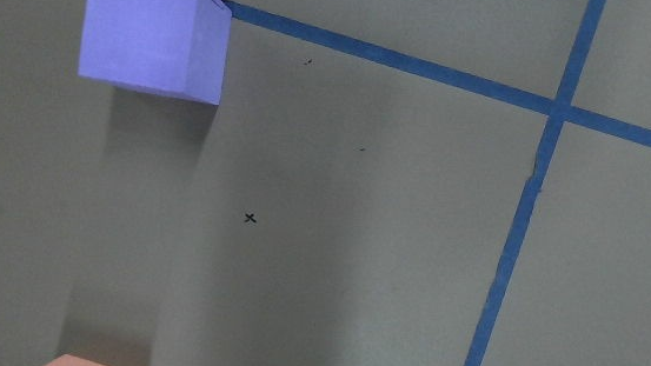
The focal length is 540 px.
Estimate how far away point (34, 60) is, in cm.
35.4
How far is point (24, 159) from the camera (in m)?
0.357
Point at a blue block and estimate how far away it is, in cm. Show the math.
Position in the image: (154, 28)
Opposite edges: (84, 22), (226, 45)
Span in the image = √((226 - 84)² + (45 - 22)²) = 144 px
True span ≈ 7.9 cm
Distance = focal length × true span / span in the image = 540 × 7.9 / 144 = 29.6 cm
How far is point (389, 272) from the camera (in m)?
0.353
